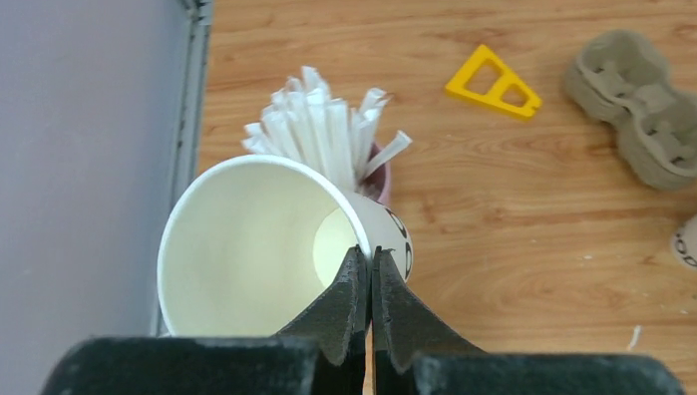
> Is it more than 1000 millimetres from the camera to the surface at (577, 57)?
no
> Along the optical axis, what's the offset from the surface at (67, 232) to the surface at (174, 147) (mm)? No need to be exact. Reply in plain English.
The surface at (174, 147) is farther from the camera than the surface at (67, 232) by 212 millimetres.
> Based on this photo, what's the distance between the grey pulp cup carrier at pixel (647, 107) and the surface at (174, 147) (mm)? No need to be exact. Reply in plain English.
Measured in 3D, the distance from the grey pulp cup carrier at pixel (647, 107) to the surface at (174, 147) is 655 millimetres.
